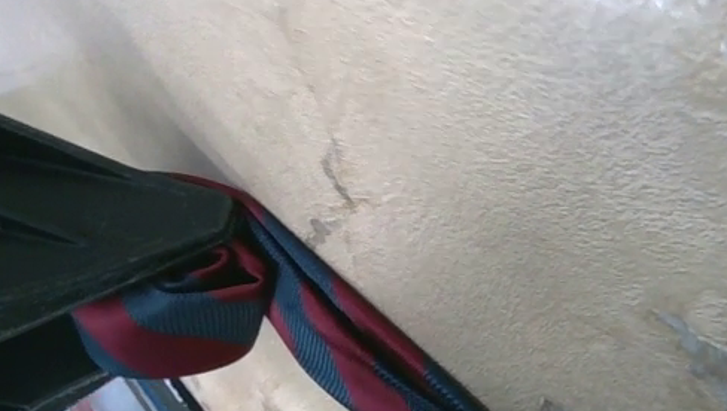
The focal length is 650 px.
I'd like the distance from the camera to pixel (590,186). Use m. 0.089m
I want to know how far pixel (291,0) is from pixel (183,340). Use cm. 9.4cm
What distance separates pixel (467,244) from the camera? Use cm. 11.5cm
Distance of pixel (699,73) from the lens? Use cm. 7.1cm
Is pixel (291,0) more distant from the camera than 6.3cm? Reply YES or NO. YES
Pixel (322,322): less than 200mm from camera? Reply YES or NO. YES
